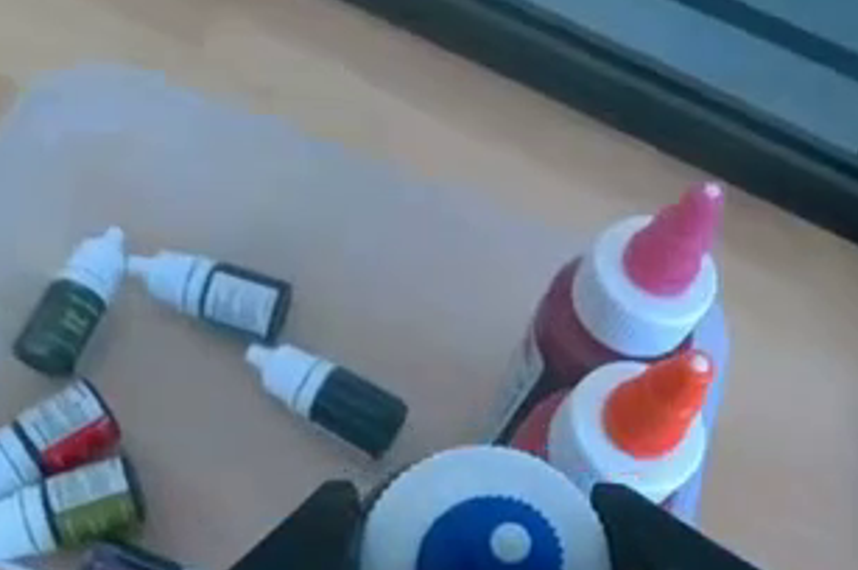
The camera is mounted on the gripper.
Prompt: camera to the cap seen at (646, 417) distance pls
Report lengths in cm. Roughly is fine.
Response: Looks like 17 centimeters.

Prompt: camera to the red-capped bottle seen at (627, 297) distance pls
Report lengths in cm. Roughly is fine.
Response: Looks like 19 centimeters.

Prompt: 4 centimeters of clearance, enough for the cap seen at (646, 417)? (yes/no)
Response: yes

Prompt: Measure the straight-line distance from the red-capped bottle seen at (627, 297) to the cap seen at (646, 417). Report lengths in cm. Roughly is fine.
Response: Estimated: 3 centimeters.

